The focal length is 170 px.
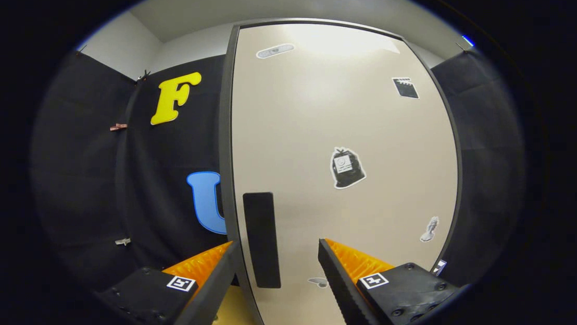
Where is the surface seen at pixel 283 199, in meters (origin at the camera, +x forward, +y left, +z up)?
(0.177, 0.005, -0.045)

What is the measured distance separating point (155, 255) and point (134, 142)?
0.690 metres

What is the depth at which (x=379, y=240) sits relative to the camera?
0.563 feet

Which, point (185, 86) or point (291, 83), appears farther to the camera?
point (185, 86)

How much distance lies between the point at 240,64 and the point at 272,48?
0.057m

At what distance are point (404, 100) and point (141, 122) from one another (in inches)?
41.97

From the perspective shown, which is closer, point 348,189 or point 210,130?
point 348,189

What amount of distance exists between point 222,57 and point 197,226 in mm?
932

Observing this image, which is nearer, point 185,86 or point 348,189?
point 348,189

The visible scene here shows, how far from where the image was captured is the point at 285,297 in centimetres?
16.4

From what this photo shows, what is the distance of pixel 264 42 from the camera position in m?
0.200

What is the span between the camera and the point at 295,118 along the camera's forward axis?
0.186m

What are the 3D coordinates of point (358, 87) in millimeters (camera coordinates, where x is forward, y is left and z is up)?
(189, -91, 111)

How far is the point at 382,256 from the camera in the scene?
0.555ft

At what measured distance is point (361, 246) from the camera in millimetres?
172

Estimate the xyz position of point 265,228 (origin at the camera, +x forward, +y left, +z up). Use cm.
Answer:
(16.9, 2.4, -8.1)

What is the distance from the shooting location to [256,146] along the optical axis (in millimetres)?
183

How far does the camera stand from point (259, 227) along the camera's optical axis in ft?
0.554

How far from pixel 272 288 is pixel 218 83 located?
32.96 inches

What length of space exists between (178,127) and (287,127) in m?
0.688

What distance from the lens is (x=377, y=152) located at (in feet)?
0.595
